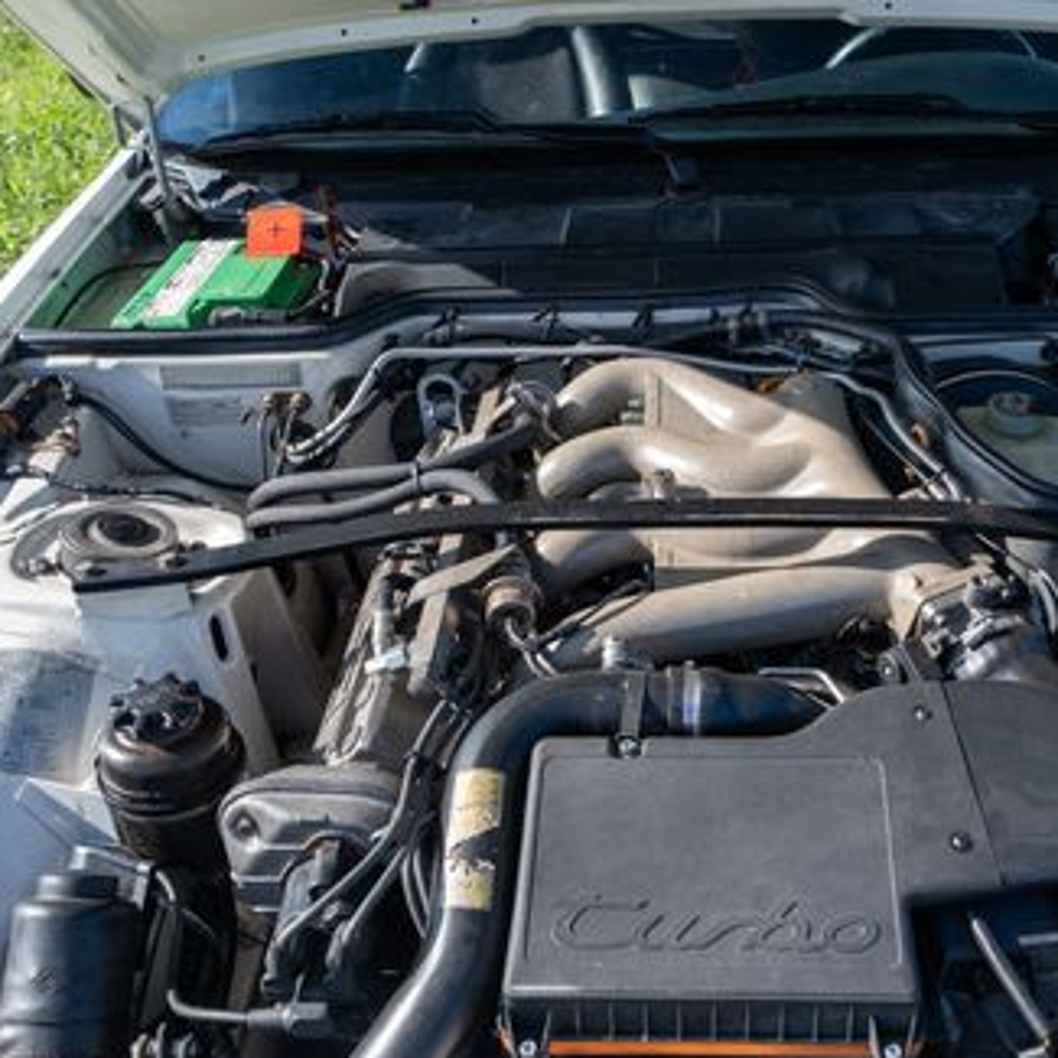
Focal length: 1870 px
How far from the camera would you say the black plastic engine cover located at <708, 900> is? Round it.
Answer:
1.3 m
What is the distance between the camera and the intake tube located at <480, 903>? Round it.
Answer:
1.3 m
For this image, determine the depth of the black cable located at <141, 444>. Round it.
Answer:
2.0 m
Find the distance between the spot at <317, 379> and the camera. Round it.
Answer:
1.9 m
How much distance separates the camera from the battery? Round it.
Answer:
2.0 m
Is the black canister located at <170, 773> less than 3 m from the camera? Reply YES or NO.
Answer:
YES
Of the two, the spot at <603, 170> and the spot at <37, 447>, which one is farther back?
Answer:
The spot at <603, 170>
